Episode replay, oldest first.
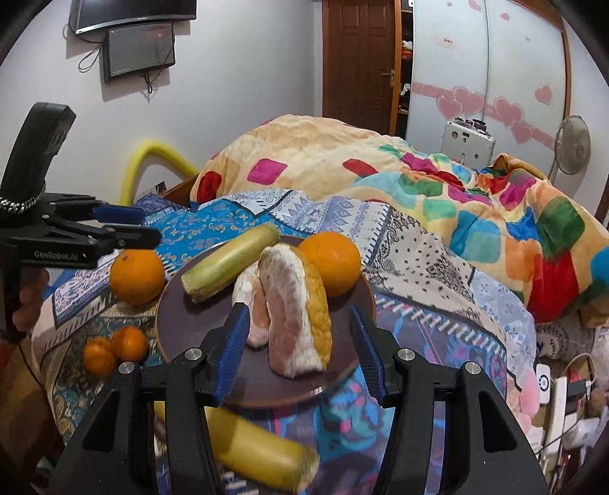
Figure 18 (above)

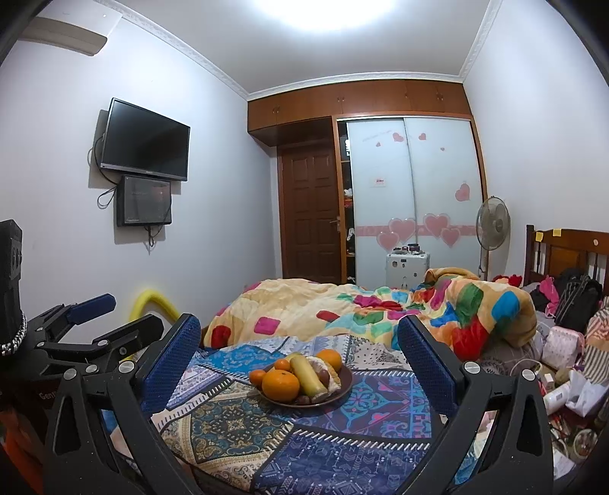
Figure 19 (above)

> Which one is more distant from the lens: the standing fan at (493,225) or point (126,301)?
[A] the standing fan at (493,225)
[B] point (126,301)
A
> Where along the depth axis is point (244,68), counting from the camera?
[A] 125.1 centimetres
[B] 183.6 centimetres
B
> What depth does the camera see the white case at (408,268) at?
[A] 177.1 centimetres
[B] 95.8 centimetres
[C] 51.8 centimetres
A
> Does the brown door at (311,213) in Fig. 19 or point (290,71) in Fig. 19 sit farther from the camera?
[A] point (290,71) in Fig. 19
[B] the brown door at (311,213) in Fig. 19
B
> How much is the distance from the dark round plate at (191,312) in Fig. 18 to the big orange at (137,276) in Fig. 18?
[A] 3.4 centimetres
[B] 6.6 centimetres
B
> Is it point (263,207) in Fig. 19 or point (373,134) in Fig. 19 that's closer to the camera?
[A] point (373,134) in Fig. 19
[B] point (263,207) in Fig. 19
A
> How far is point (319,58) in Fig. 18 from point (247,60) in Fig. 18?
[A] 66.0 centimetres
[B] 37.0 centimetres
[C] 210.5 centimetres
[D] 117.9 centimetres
D
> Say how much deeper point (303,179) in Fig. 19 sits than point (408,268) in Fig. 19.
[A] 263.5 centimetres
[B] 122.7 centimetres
B
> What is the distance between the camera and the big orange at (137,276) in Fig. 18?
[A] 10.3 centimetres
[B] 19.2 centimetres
B
